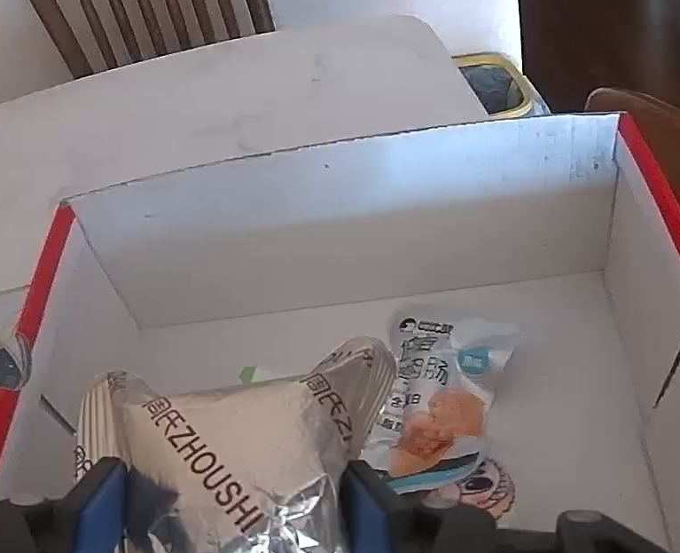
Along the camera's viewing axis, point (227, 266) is 344 millimetres out.
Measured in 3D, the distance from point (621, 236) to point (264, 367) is 197 millimetres.
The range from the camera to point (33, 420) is 246 millimetres.
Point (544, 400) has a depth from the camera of 307 millimetres.
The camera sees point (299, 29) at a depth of 605 millimetres.
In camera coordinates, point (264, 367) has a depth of 348 millimetres.
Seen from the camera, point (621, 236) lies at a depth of 305 millimetres.
